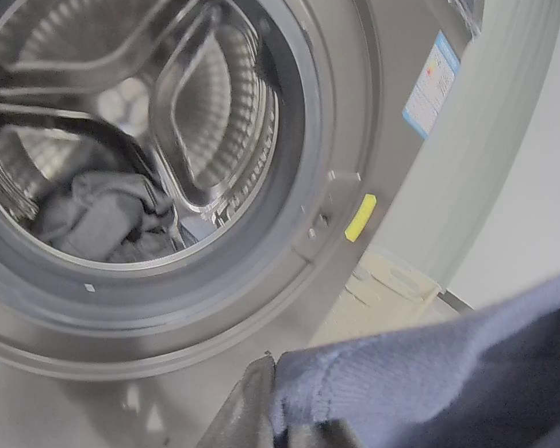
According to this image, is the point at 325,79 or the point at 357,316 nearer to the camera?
the point at 325,79

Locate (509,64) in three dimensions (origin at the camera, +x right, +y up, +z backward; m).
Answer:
(1.378, 0.926, -1.362)

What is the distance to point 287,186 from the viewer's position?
0.288 meters

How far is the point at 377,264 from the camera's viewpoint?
1015 millimetres

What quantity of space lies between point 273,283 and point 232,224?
83 mm

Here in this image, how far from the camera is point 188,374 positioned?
1.071 feet

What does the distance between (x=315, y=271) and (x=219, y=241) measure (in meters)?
0.119

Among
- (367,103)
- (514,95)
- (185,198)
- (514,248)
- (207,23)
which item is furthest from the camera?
(514,248)

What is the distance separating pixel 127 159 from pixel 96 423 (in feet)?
1.285

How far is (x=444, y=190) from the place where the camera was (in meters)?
1.514

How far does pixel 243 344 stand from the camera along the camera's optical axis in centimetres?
34.8

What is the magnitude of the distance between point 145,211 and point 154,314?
0.631 ft

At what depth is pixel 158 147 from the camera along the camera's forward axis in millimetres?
471

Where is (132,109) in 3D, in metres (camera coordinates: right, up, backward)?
(-0.233, 0.179, -0.419)

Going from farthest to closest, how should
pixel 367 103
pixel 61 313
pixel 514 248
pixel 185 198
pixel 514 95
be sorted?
1. pixel 514 248
2. pixel 514 95
3. pixel 185 198
4. pixel 367 103
5. pixel 61 313

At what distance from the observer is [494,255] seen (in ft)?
6.662

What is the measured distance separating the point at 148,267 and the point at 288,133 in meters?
0.210

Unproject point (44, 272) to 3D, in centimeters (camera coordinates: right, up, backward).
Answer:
(-21.7, -4.9, -22.9)

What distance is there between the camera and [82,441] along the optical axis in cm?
29.6

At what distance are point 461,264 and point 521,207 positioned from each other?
0.652m

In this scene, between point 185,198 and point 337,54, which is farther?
point 185,198

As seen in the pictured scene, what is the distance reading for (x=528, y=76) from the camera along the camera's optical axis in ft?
5.198

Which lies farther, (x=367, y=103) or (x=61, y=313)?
(x=367, y=103)
